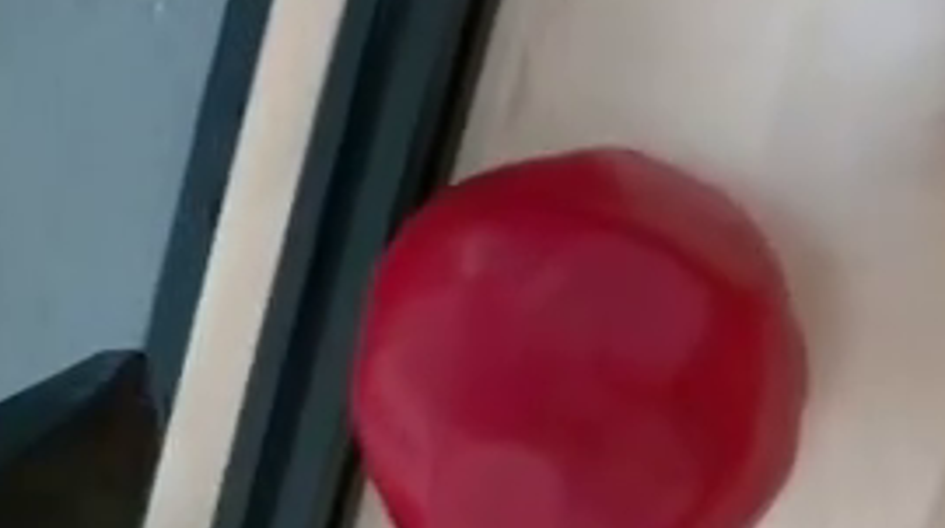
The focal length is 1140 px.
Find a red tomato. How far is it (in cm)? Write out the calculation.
Pixel: (586, 382)
Edges: (361, 449), (796, 325)
Size in pixels = sqrt((796 - 361)^2 + (449 - 325)^2) = 452 px
True size: about 6.0 cm
Distance from the camera = focal length * true size / size in pixels = 1140 * 6.0 / 452 = 15.1 cm
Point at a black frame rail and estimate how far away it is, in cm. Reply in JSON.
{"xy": [386, 96], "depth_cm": 19.0}
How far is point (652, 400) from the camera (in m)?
0.14
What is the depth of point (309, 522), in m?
0.20
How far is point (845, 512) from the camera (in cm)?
17.9
